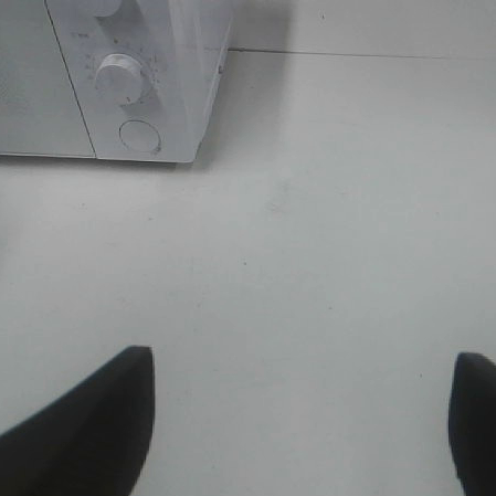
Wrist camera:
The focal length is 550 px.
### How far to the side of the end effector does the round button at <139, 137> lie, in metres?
left: 0.145 metres

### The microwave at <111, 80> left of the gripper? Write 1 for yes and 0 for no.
1

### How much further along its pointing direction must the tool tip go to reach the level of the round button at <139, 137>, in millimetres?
406 millimetres

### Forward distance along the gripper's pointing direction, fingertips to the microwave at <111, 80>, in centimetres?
36.2 centimetres

